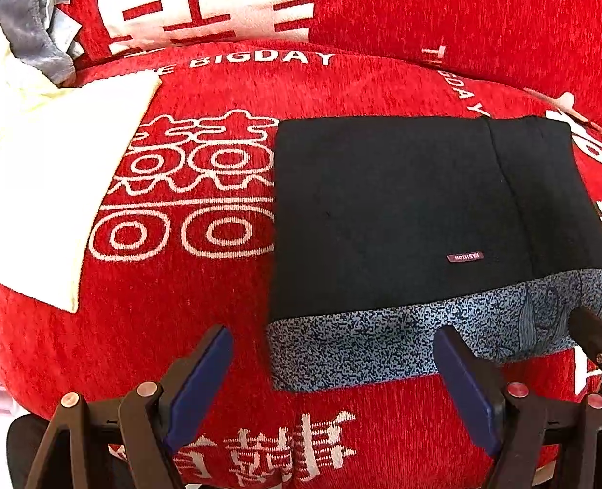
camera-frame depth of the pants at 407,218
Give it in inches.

Somewhere near 6.7 inches.

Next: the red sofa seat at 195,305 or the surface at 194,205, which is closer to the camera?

That would be the red sofa seat at 195,305.

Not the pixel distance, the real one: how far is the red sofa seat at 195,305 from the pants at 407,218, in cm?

Looks like 15.5 centimetres.

